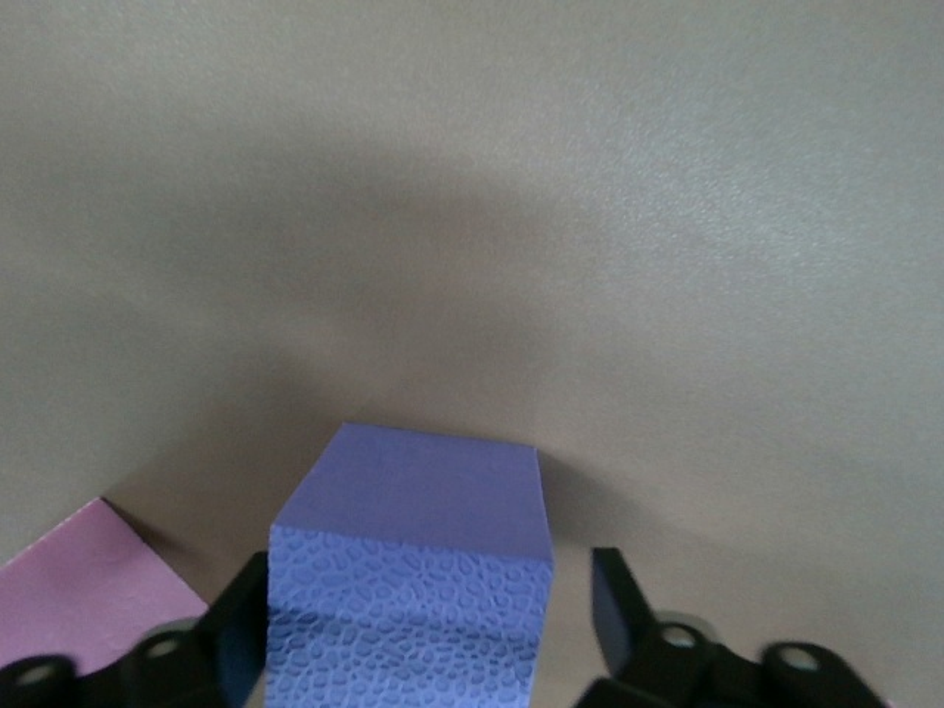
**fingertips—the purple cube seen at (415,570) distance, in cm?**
Approximately 4.4 centimeters

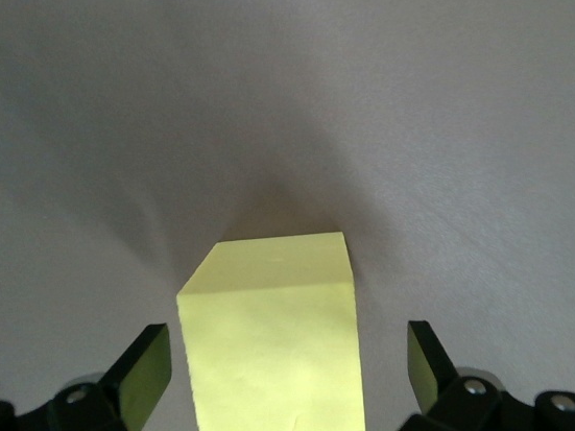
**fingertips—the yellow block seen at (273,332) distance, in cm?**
Approximately 1.8 centimeters

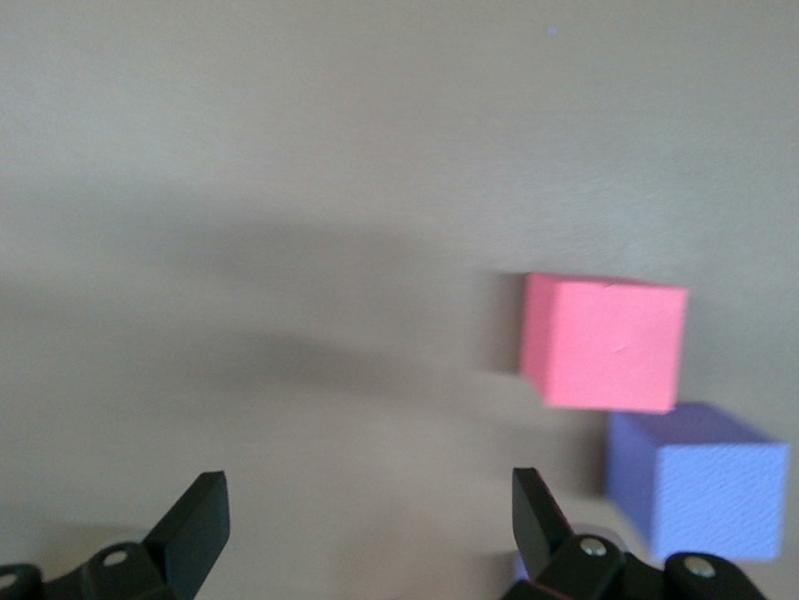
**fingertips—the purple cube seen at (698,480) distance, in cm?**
Approximately 17.9 centimeters

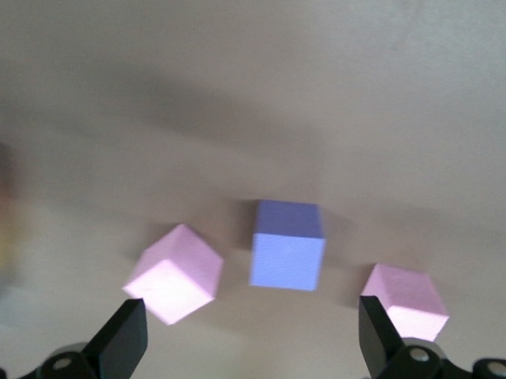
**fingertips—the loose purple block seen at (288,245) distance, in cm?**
Approximately 15.9 centimeters

